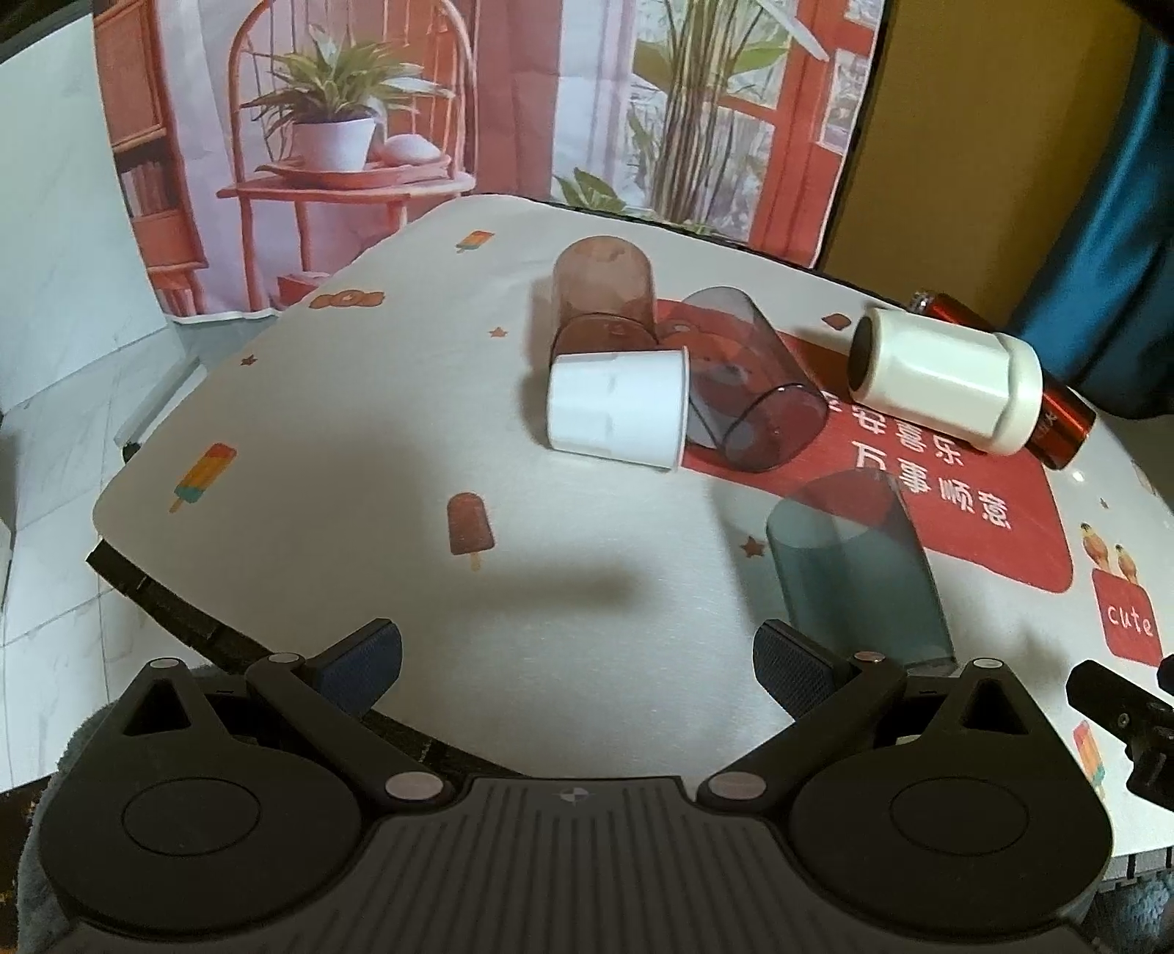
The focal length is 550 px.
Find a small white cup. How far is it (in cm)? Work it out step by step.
Location: (617, 408)
Edges: (547, 405), (688, 410)
Size in the image = sqrt((688 - 547)**2 + (410 - 405)**2) = 141 px
Physical size ~ 6.7 cm
Distance from the camera = focal length * physical size / size in the image = 550 * 6.7 / 141 = 26.1 cm
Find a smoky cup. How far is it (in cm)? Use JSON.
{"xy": [749, 379], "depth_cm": 26.3}
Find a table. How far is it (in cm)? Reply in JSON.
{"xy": [353, 456], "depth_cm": 28.0}
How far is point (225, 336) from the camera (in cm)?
93.3
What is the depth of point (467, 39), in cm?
50.6
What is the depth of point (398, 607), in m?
0.227
